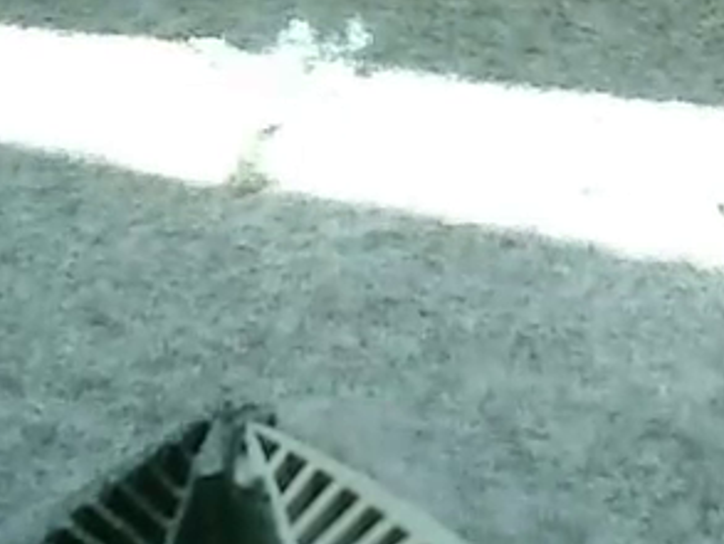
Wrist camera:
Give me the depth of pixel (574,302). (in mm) 263
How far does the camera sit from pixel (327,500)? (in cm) 11.2
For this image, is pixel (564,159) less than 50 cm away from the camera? yes
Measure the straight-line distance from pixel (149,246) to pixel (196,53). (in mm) 71
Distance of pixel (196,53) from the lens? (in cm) 31.3
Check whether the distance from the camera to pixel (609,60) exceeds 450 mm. no
